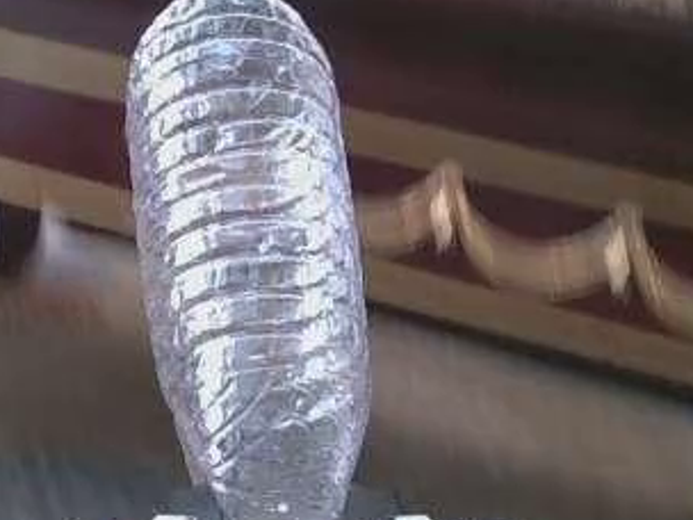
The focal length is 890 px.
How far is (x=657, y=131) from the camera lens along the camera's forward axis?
1.827 feet

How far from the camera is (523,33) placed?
55.4cm

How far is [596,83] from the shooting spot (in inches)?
22.07

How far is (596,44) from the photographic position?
0.55 metres

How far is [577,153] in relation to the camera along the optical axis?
56.3cm

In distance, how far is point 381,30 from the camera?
0.57 metres

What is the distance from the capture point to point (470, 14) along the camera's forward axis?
55.4 cm

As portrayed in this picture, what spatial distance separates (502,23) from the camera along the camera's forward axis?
55.3 cm
